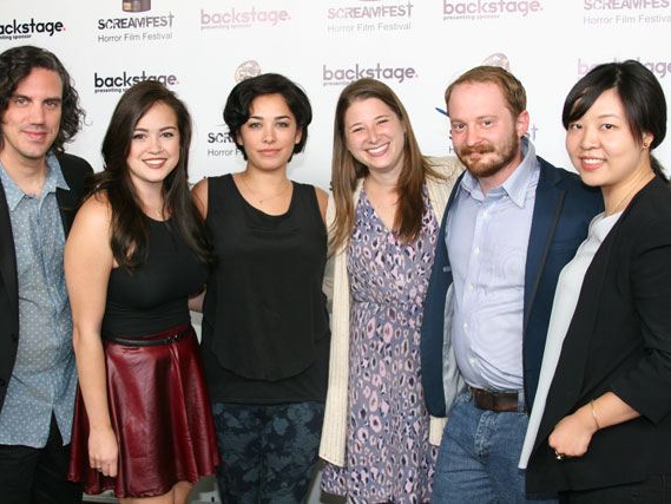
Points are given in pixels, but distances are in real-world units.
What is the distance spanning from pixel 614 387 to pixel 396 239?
0.86m

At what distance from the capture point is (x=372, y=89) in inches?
83.0

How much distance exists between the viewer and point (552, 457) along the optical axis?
152 centimetres

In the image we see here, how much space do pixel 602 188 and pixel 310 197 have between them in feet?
3.25

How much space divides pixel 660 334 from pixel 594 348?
154 millimetres

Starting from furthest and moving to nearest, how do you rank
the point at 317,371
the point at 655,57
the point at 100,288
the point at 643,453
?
the point at 655,57
the point at 317,371
the point at 100,288
the point at 643,453

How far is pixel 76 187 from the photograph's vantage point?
2.07 meters

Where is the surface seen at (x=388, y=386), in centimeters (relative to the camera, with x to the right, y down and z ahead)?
(17, 44, 203)

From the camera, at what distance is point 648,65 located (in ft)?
9.35

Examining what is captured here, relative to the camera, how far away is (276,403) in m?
2.05

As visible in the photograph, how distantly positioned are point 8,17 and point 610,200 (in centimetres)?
318

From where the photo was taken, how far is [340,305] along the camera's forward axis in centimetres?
214

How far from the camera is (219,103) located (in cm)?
312

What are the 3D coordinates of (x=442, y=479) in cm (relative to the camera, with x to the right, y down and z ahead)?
(33, 70, 192)

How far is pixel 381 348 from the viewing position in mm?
2036

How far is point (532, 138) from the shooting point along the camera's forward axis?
296cm

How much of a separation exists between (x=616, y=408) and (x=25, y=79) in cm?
189

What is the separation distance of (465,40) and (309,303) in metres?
1.60

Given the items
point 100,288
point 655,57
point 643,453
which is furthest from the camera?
point 655,57

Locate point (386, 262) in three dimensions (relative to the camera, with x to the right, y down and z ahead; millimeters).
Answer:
(168, 35, 2056)

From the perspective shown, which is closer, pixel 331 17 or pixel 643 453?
pixel 643 453

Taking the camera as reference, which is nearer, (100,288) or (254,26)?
(100,288)

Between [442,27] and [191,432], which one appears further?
[442,27]
